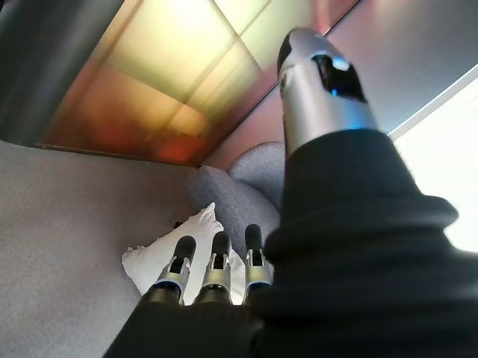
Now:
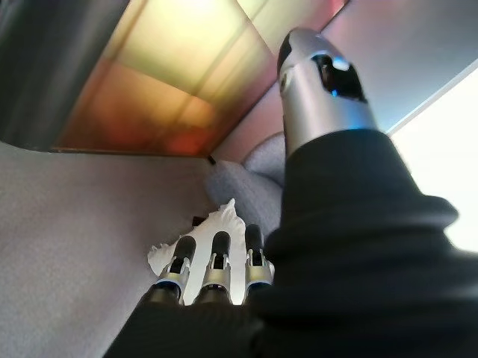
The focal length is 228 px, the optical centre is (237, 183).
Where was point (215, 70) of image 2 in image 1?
[205, 80]
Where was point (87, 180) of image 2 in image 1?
[68, 178]
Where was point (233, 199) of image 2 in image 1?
[213, 203]
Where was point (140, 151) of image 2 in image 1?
[128, 154]
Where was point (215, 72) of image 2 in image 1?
[204, 82]
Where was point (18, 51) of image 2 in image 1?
[10, 47]
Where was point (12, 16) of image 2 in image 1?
[7, 16]
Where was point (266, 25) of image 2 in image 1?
[254, 42]
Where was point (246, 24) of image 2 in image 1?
[235, 39]
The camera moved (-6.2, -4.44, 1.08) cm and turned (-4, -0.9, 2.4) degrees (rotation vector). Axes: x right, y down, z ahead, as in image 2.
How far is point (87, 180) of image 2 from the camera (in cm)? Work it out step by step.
In image 1: (68, 178)
Lens distortion: small
With the camera's turn undone = (68, 178) rotated by (4, 0.9, -2.4) degrees = (73, 169)
Parallax in x = 73 − 87 = -14 px
Pixels from centre = 73 − 237 = -164 px
Depth = (focal length × move right − pixels from centre × move ahead) ÷ parallax = (228 × (-6.2) − (-164) × 1.08) ÷ (-14) = (-1413.6 − (-177.12)) ÷ (-14) = -1236.48 ÷ (-14) = 88.3 cm
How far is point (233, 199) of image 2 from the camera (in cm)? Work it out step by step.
In image 1: (213, 203)
Lens distortion: small
With the camera's turn undone = (213, 203) rotated by (4, 0.9, -2.4) degrees = (217, 188)
Parallax in x = 217 − 233 = -16 px
Pixels from centre = 217 − 237 = -20 px
Depth = (focal length × move right − pixels from centre × move ahead) ÷ parallax = (228 × (-6.2) − (-20) × 1.08) ÷ (-16) = (-1413.6 − (-21.6)) ÷ (-16) = -1392 ÷ (-16) = 87.0 cm
